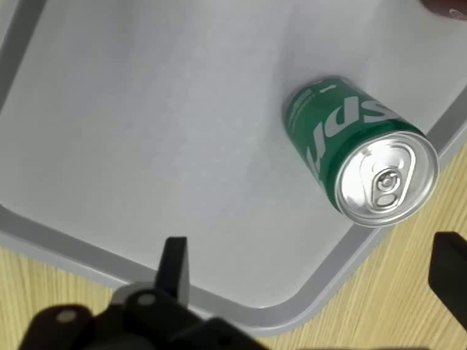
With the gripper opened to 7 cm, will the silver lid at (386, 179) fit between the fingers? yes
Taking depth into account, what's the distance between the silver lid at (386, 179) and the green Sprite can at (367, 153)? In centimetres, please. 1.8 cm
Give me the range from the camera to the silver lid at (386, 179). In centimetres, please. 22.5 cm
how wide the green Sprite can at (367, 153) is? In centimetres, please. 5.2 cm
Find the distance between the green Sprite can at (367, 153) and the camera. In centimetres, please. 21.9 cm
